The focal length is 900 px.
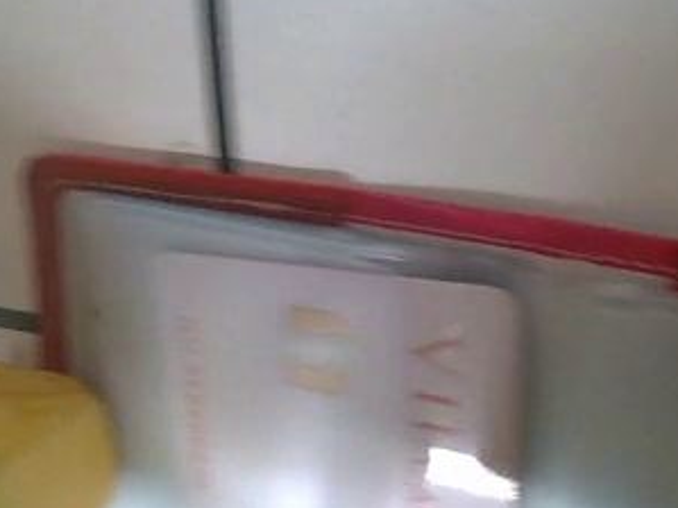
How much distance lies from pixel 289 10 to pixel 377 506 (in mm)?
67

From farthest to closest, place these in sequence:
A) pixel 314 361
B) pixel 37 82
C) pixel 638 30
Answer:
pixel 37 82 → pixel 314 361 → pixel 638 30

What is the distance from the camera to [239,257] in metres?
0.123

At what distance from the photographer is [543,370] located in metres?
0.103

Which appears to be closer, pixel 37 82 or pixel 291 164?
pixel 291 164

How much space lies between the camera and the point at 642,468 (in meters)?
0.099

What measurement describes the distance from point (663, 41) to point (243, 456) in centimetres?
7.9

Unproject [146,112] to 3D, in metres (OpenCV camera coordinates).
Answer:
(-0.028, -0.021, 0.133)

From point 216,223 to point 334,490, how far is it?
0.040 meters

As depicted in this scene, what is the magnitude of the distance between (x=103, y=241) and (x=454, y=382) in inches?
2.34

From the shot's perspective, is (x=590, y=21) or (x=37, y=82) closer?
(x=590, y=21)

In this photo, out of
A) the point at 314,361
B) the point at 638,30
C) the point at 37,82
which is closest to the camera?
the point at 638,30

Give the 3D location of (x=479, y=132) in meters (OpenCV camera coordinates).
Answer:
(0.017, -0.014, 0.108)

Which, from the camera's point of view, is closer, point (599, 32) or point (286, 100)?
point (599, 32)

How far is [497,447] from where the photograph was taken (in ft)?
0.354

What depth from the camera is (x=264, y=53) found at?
0.121m

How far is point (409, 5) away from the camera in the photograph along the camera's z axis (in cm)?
10.9

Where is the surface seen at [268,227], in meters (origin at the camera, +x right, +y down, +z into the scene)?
(-0.009, -0.003, 0.121)

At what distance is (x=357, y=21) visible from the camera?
0.369 ft

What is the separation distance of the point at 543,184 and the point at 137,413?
73 mm

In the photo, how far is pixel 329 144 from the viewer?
4.67 inches

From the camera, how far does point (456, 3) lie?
105mm
